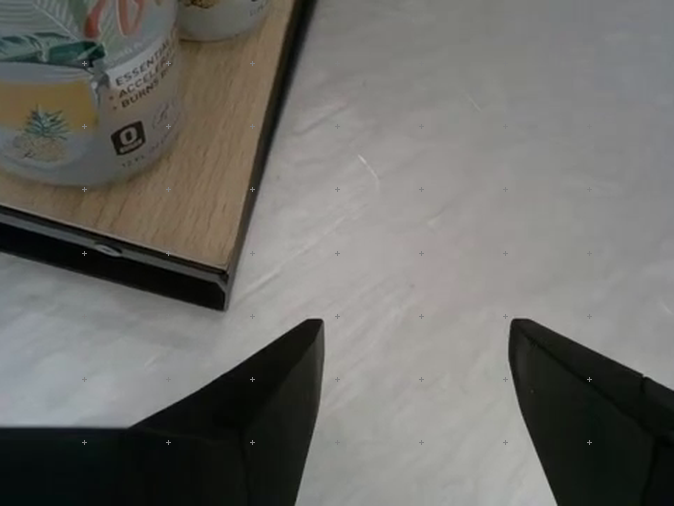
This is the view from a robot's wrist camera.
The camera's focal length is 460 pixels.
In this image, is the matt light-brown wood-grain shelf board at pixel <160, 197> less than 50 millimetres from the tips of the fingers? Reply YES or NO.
NO
